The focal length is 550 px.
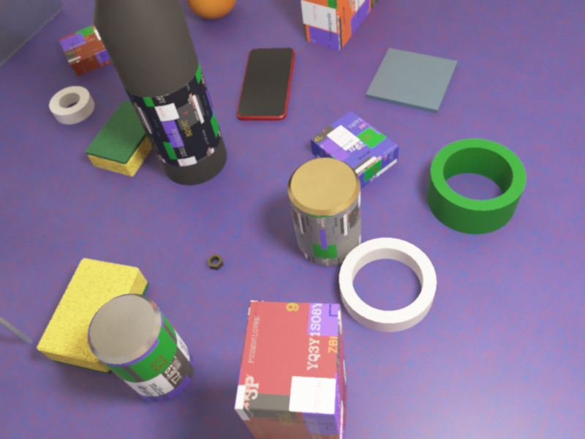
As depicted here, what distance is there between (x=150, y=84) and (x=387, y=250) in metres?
0.31

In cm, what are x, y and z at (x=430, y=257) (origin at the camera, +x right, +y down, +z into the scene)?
(15.5, 4.3, 62.1)

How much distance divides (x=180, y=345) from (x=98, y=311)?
0.291 ft

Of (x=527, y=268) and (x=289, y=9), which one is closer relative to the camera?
(x=527, y=268)

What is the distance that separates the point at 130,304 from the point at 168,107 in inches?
8.99

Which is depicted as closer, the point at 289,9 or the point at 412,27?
the point at 412,27

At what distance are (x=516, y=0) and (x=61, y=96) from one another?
27.87 inches

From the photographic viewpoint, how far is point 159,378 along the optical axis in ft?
1.68

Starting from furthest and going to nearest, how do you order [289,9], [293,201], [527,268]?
1. [289,9]
2. [527,268]
3. [293,201]

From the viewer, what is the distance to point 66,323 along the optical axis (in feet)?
1.91

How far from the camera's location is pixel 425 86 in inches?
30.00

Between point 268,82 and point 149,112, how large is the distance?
239mm

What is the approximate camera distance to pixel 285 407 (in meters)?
0.36

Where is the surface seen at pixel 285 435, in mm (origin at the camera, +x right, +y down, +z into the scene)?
(-5, 162, 413)

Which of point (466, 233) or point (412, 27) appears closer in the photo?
point (466, 233)

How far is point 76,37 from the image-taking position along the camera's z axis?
881mm

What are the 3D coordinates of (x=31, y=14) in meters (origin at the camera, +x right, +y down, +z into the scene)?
(-0.428, -0.336, 0.902)

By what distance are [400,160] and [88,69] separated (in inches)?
20.17

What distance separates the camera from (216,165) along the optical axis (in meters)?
0.71

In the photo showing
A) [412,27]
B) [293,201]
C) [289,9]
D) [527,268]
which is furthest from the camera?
[289,9]

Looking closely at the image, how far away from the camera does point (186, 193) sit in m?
0.71

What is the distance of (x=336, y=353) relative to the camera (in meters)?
0.37

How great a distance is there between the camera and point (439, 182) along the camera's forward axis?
24.36 inches
